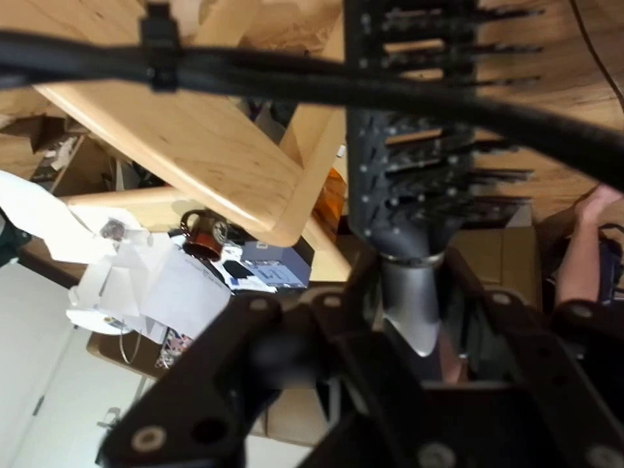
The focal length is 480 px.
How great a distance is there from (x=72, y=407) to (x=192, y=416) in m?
4.277

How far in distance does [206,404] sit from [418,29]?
0.100 metres

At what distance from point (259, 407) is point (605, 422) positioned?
0.063 meters

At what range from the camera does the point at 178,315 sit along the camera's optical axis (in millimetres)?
1619

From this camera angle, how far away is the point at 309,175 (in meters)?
0.350

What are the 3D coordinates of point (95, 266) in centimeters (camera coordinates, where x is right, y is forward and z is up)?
(-78.0, 173.4, -11.6)

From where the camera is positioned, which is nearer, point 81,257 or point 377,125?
point 377,125

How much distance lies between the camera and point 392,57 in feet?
0.394

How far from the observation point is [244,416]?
0.309 feet

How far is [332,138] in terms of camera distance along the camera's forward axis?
367 mm

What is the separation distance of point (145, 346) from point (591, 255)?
5.847 ft

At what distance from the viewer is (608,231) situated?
173.3cm

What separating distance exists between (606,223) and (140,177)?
1714 millimetres

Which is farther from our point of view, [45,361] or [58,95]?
[45,361]

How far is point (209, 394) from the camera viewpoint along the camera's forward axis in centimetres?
9.3

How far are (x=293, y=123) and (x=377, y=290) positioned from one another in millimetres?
252

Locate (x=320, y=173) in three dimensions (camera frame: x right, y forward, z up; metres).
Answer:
(0.006, 0.358, 0.045)

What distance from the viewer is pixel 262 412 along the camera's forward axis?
0.330 feet

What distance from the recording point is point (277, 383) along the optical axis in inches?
4.64

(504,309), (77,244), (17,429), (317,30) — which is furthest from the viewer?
(17,429)

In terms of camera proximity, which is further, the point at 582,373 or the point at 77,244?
the point at 77,244

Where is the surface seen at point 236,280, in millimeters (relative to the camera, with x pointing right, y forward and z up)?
(-255, 1616, -157)

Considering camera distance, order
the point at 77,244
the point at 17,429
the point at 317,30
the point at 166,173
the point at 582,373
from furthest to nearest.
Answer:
1. the point at 17,429
2. the point at 77,244
3. the point at 317,30
4. the point at 166,173
5. the point at 582,373
